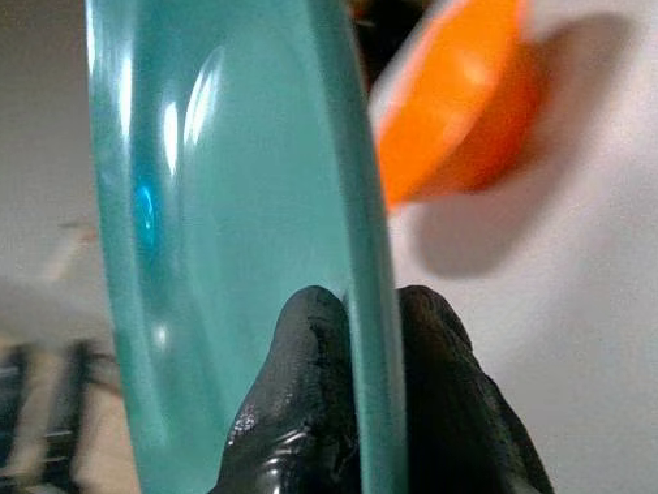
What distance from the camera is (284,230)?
123 millimetres

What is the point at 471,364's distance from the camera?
7.1 cm

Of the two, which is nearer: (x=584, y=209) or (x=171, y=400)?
(x=171, y=400)

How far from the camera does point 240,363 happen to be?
0.154 metres

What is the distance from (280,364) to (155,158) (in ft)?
0.427

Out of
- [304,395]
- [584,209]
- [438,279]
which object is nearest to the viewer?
[304,395]

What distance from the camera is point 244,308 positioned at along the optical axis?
0.490 ft

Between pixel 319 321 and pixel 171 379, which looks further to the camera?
pixel 171 379

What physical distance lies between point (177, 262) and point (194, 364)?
3.5cm

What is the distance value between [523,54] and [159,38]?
23.9 centimetres

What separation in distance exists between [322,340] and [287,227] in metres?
0.055

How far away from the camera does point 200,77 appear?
0.151 metres

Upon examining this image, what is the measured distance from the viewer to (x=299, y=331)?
0.241 ft

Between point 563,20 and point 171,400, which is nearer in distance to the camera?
point 171,400

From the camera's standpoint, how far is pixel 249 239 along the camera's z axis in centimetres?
14.1

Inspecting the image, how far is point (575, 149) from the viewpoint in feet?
0.882

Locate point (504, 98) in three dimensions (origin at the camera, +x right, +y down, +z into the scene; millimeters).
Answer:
(102, -86, 310)

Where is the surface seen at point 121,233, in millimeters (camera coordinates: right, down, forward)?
(-78, -5, 197)

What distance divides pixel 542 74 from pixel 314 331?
314 mm

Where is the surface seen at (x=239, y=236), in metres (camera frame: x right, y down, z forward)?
(-0.025, -0.003, 0.146)

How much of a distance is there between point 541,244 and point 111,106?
0.652 feet

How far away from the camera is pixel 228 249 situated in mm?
154

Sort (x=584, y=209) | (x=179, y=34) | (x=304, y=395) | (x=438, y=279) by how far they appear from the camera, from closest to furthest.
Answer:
1. (x=304, y=395)
2. (x=179, y=34)
3. (x=584, y=209)
4. (x=438, y=279)
